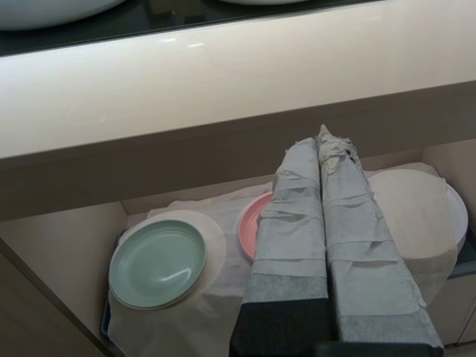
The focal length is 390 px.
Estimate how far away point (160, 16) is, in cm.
64.4
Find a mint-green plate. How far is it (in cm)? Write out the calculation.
Position in the image: (157, 261)
Edges: (110, 264), (204, 264)
Span in pixels = 204 − 110 = 94 px
Real span ≈ 18.5 cm
Depth = focal length × real span ÷ span in pixels = 390 × 18.5 ÷ 94 = 76.8 cm
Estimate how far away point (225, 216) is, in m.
0.849
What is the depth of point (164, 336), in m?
0.721
